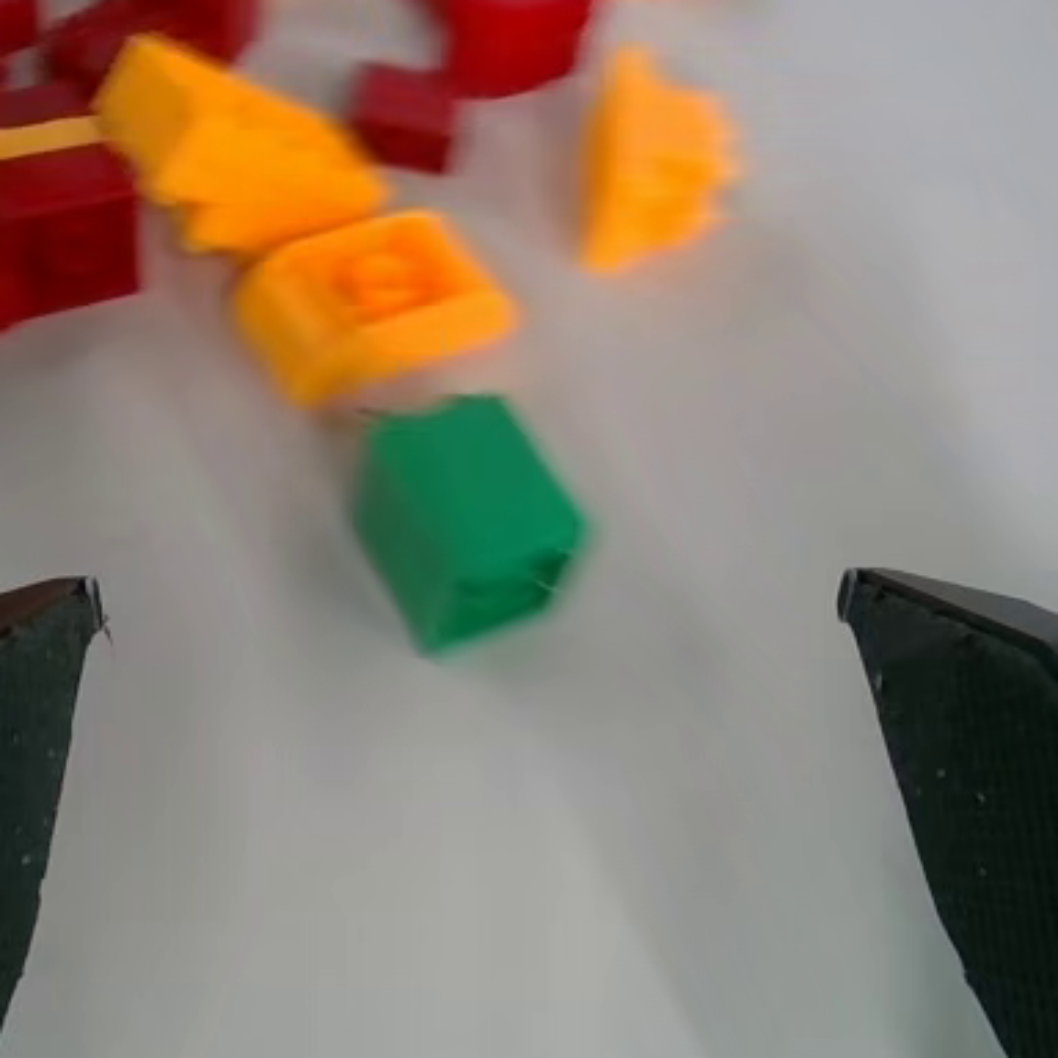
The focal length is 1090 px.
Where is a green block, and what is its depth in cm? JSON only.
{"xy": [469, 527], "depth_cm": 20.0}
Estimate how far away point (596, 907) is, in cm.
19.2
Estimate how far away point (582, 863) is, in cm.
19.6
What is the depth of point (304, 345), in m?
0.23
